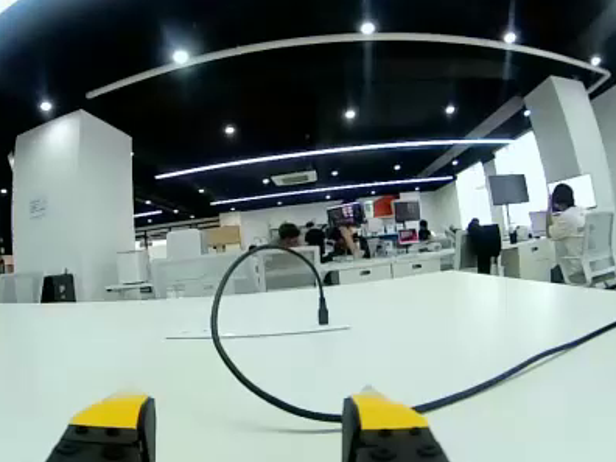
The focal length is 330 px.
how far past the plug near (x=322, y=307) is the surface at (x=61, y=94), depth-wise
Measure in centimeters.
202
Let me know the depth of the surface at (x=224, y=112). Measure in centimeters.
397
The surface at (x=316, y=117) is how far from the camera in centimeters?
447
